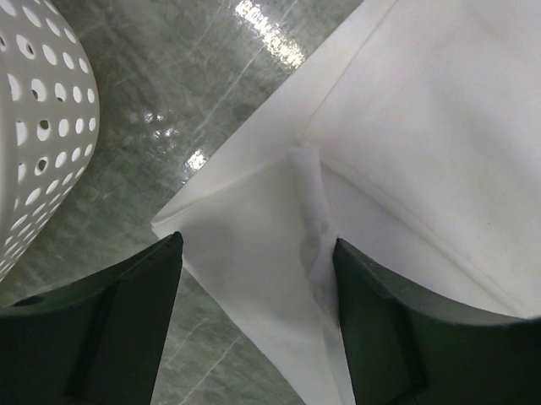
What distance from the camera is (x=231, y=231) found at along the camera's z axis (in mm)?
165

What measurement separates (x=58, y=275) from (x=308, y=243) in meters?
0.138

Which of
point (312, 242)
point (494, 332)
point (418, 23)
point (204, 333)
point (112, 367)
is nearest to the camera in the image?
point (494, 332)

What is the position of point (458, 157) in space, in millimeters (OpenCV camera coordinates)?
(84, -21, 146)

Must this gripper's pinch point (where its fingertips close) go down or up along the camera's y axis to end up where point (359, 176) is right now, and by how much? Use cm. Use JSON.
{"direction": "up", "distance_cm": 3.1}

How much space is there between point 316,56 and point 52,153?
0.107m

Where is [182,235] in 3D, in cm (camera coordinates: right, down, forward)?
(-4.4, 1.6, 16.8)

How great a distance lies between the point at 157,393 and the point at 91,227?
0.367 feet

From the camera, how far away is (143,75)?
0.480ft

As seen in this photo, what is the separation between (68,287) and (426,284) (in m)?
0.155

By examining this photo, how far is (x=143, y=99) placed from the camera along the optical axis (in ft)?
0.490

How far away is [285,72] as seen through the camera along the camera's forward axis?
141 mm

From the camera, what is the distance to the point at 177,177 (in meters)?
0.159

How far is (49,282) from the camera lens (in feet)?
0.601

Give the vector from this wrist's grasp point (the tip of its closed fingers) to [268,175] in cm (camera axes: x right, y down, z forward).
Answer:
(0.5, -3.2, 0.6)

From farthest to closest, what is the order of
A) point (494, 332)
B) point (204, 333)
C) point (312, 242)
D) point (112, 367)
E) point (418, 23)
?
point (204, 333) > point (312, 242) > point (418, 23) > point (112, 367) > point (494, 332)

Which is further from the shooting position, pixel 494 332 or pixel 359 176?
pixel 359 176

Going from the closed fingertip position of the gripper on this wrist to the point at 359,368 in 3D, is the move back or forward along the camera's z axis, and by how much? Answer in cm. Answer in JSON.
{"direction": "back", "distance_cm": 4.6}

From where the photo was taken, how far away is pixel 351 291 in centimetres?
11.4

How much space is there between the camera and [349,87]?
0.141 m

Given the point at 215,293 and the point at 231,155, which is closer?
the point at 231,155

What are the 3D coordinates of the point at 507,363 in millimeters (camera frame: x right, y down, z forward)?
(32, 22, 45)

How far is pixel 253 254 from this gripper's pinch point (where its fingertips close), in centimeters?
2.0

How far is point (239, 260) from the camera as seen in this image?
6.68 inches

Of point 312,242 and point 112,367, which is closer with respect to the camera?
point 112,367

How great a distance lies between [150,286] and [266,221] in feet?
0.222

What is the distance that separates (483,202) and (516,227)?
20mm
